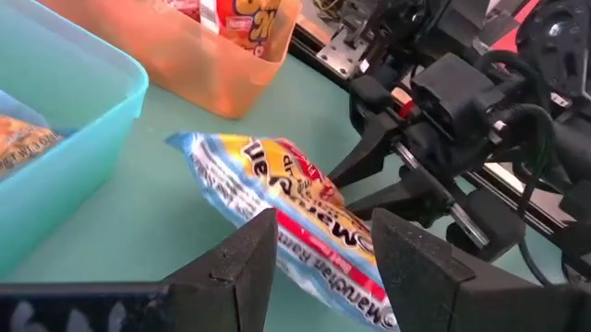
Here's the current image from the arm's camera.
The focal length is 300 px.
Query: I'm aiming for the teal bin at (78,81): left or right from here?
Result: left
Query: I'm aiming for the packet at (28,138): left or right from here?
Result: left
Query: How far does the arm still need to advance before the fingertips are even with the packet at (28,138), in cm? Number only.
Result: 3.3
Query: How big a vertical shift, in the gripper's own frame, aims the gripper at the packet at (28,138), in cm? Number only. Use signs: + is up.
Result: 2.2
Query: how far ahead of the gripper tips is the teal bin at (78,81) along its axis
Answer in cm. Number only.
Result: 5.7
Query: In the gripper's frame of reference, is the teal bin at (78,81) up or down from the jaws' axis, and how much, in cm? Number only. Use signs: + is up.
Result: 4.6
